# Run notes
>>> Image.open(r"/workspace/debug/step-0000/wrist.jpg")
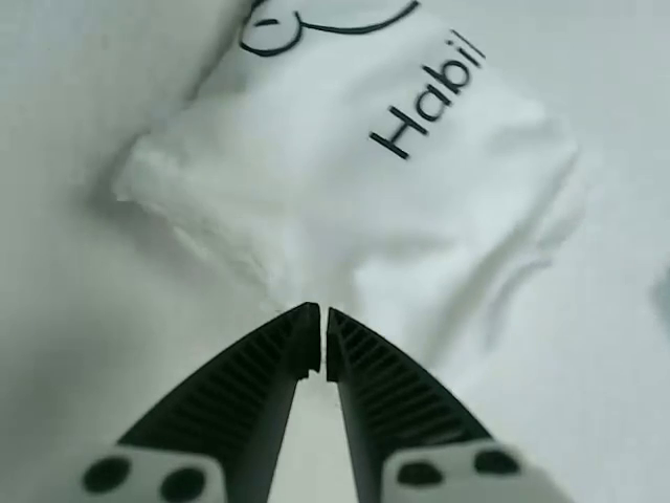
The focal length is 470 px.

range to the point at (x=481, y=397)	221 mm
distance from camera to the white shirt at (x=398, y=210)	216 mm
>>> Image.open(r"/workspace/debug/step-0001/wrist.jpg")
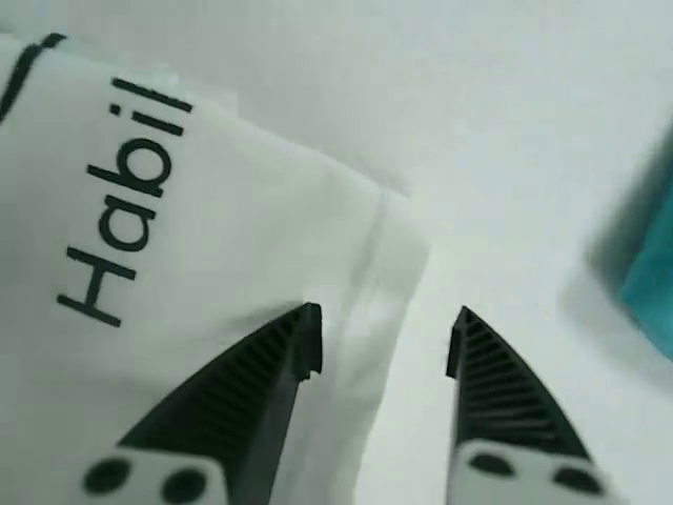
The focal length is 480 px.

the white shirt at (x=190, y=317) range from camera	162 mm
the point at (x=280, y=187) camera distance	151 mm
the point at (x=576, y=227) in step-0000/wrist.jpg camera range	230 mm
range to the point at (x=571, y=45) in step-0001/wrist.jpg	140 mm
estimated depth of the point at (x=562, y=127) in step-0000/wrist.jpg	233 mm
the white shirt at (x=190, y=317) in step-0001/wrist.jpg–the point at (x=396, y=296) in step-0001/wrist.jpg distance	70 mm
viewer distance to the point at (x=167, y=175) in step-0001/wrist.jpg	150 mm
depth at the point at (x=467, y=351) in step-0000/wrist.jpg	221 mm
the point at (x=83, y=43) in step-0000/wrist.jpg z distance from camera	217 mm
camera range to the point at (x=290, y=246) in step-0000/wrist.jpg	211 mm
